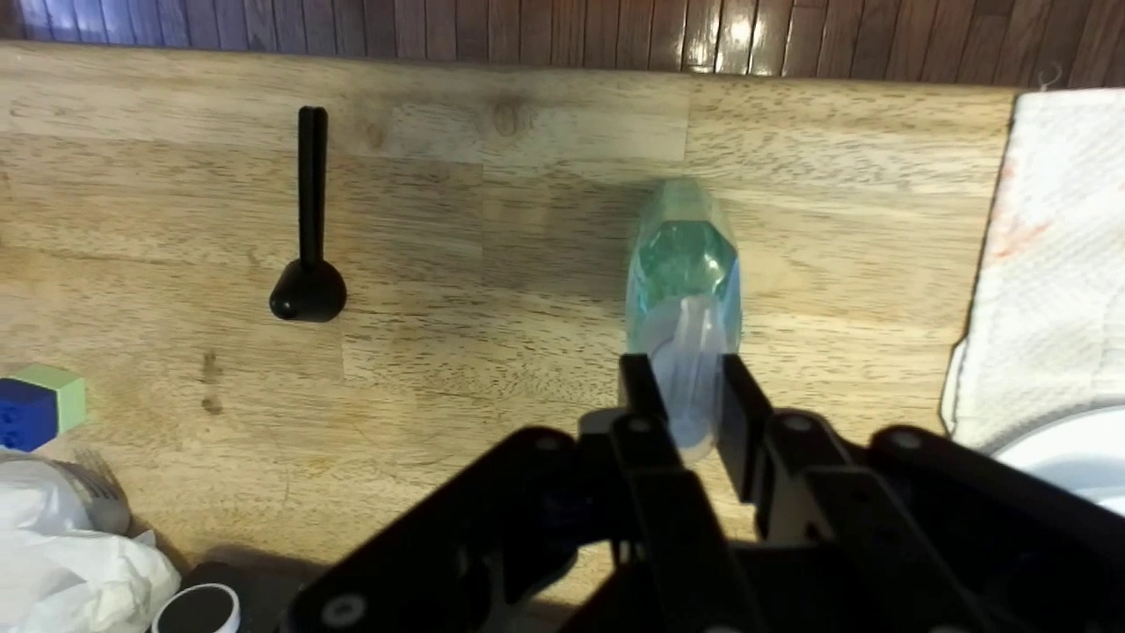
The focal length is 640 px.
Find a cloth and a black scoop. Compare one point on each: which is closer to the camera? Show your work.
Cloth: pixel (1056, 263), depth ≈ 29.9 cm
Black scoop: pixel (309, 289), depth ≈ 33.4 cm
Depths: 29.9 < 33.4
Answer: cloth
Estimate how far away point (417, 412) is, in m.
0.38
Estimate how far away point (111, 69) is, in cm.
32.9
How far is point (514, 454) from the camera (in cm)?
11.6
